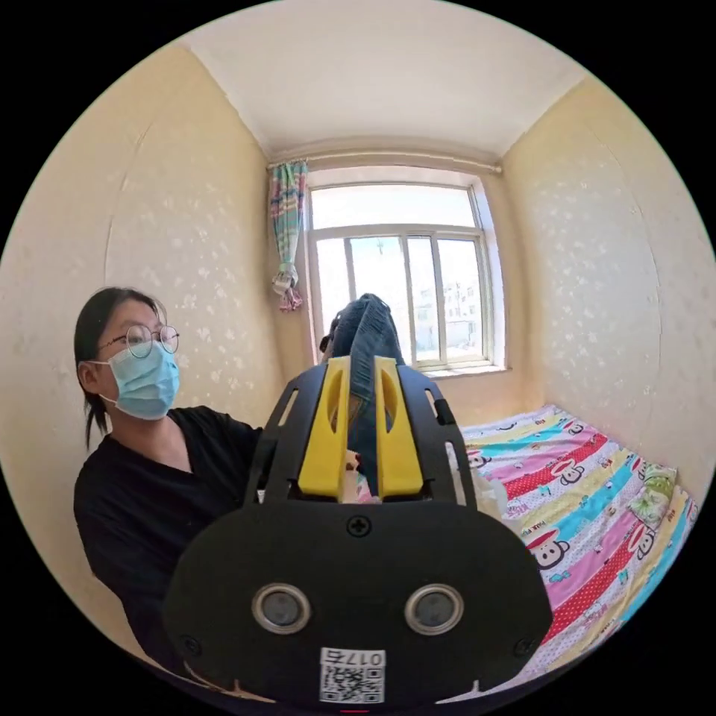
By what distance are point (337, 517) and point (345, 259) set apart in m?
2.042

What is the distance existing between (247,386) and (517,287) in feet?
7.868

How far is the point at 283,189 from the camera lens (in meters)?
1.320

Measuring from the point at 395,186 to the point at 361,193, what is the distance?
368mm

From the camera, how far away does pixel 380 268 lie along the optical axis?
71.30 inches

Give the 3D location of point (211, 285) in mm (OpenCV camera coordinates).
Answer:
(-779, -427, 896)

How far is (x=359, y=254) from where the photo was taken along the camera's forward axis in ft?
5.900

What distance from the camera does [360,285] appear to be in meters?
1.839

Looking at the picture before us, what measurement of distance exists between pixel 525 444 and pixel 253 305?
2044 mm

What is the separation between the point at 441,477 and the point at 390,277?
196.9 cm

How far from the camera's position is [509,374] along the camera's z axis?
167.5 centimetres

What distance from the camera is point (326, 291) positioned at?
184.3 cm

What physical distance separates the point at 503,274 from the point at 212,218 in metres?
2.241

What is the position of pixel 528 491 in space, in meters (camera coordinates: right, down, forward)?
(0.782, 0.575, 0.681)

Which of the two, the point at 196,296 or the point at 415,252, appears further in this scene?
the point at 415,252

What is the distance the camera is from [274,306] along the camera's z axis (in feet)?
5.498

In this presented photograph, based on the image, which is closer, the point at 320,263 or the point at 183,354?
the point at 183,354

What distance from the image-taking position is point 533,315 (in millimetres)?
1490

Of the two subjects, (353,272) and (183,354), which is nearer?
(183,354)

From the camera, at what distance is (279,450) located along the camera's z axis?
6.9 centimetres

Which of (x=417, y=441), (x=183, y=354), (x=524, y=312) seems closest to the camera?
(x=417, y=441)

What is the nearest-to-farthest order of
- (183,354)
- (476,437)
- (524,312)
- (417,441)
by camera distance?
1. (417,441)
2. (183,354)
3. (476,437)
4. (524,312)

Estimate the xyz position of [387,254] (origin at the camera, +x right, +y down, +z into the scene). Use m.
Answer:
(0.259, -1.040, 1.788)
